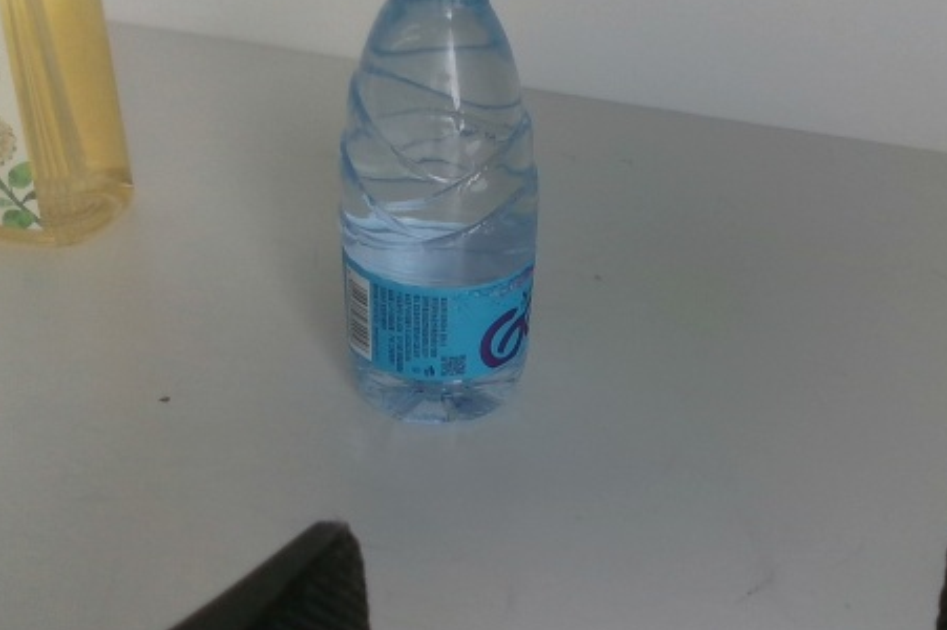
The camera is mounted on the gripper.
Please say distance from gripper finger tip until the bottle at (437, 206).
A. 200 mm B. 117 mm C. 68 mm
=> A
